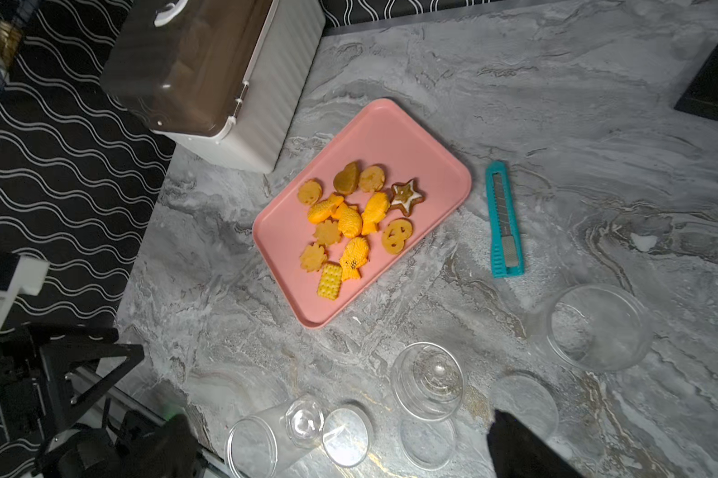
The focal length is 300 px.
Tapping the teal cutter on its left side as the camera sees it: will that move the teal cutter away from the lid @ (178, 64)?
yes
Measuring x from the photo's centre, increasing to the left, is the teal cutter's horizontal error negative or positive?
negative
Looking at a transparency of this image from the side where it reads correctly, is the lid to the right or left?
left
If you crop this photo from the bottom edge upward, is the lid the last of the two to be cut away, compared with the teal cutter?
yes
